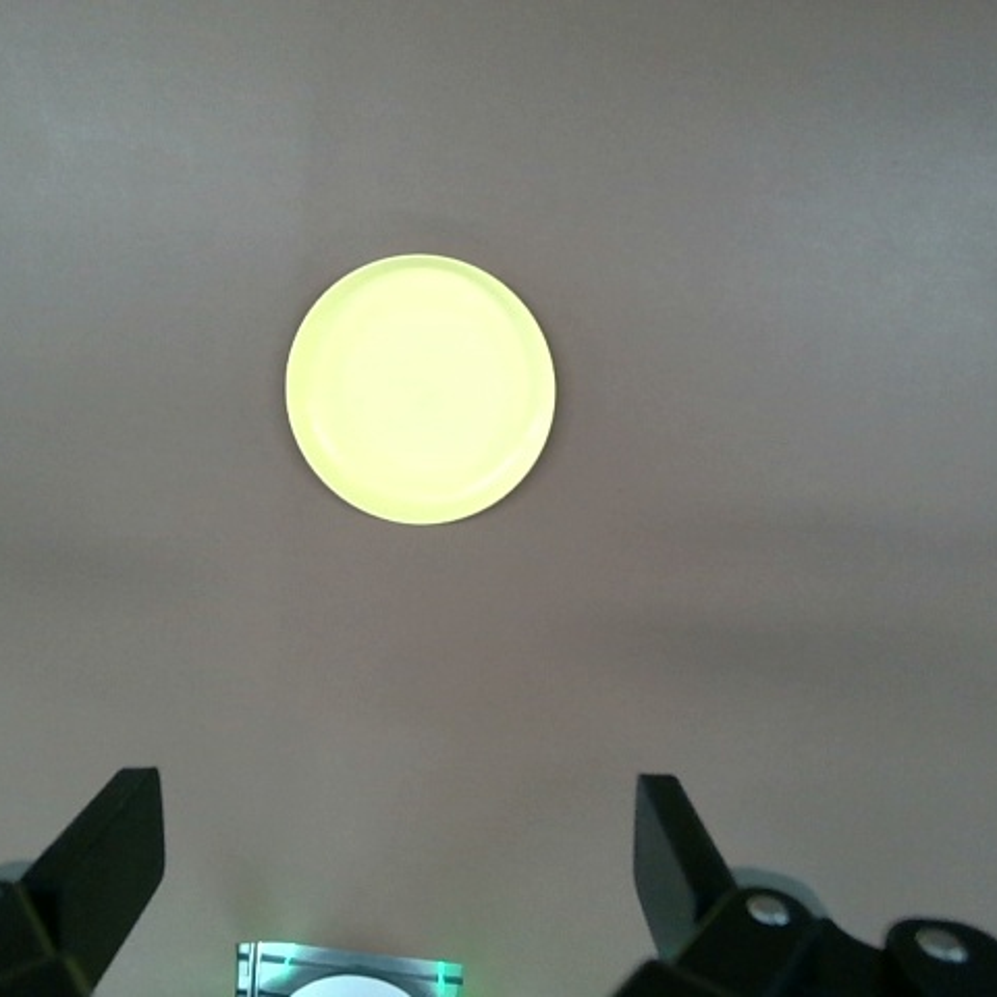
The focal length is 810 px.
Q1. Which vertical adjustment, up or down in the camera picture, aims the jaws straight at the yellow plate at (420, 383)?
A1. up

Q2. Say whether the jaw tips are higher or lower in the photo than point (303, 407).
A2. lower

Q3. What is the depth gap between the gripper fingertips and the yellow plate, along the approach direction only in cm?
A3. about 42 centimeters

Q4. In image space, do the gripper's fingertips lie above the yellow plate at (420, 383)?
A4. no

